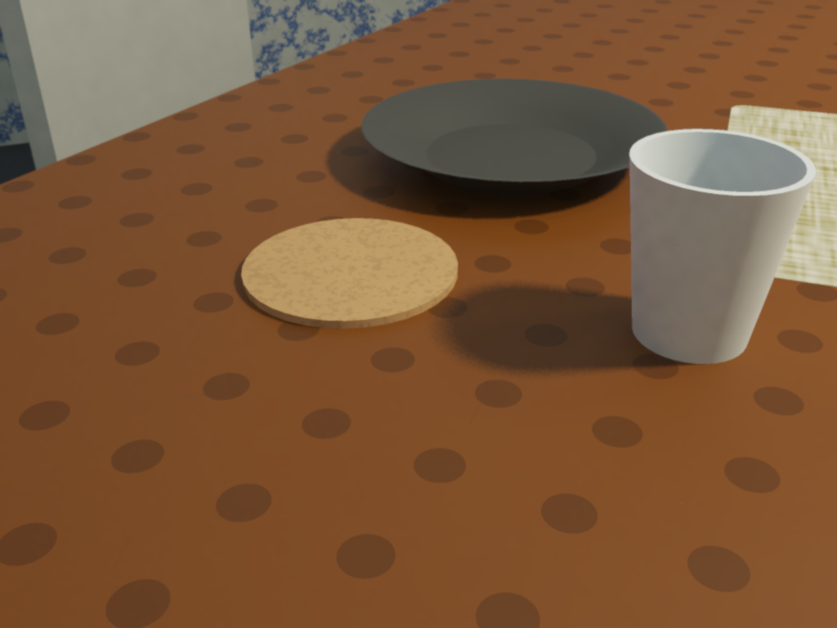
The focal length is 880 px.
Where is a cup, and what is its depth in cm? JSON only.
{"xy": [709, 236], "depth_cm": 31.8}
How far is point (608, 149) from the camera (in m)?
0.541
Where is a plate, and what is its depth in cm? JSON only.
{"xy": [510, 132], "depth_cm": 57.6}
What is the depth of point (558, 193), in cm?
50.2
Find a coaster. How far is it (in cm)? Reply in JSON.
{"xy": [349, 273], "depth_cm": 41.3}
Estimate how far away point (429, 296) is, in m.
0.395
